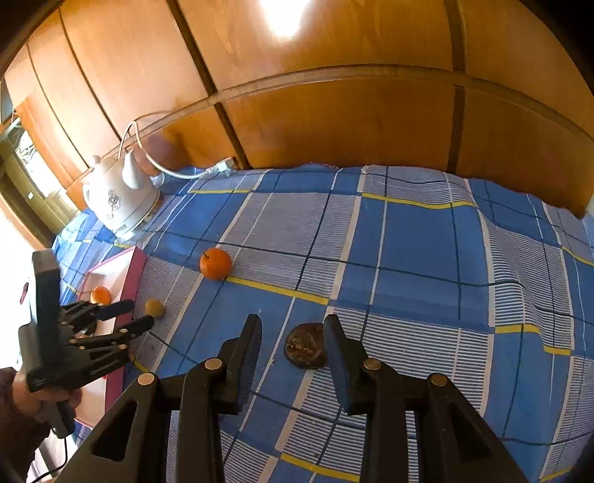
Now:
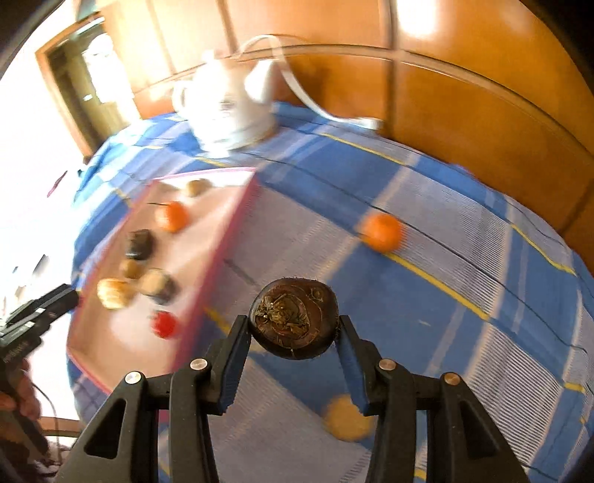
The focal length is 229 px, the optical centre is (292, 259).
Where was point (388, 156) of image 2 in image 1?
[236, 189]
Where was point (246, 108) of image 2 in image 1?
[129, 196]
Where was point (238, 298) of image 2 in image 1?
[141, 344]
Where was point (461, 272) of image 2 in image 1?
[294, 269]
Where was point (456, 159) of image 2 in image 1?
[306, 158]
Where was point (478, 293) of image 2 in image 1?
[315, 281]
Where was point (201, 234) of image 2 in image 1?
hidden
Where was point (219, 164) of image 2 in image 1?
[126, 246]
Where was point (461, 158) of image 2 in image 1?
[309, 156]
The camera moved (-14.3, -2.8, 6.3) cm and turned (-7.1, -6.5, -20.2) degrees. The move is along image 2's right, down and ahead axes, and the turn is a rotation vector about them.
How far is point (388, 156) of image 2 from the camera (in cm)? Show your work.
Match in image 1: (236, 189)
Lens distortion: too large to triangulate
Depth ≈ 30.1 cm
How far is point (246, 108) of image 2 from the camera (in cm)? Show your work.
Match in image 1: (129, 196)
Lens distortion: too large to triangulate
Depth ≈ 29.9 cm
